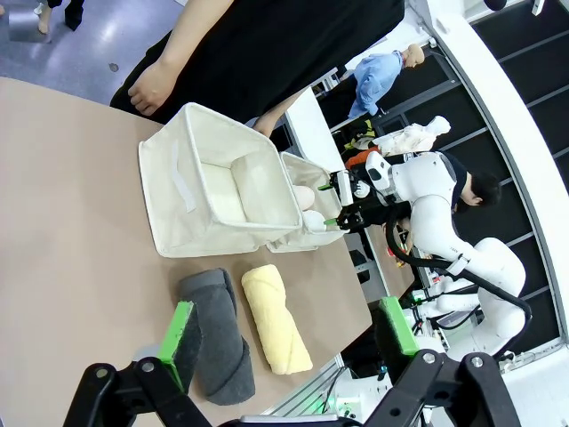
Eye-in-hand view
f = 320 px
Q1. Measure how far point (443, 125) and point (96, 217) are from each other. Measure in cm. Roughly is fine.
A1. 339

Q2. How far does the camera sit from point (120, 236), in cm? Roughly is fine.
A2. 43

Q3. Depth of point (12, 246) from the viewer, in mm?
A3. 282

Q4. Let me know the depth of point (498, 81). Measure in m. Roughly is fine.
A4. 3.99

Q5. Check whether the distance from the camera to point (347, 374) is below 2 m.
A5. Yep

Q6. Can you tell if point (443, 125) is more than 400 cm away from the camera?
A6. Nope

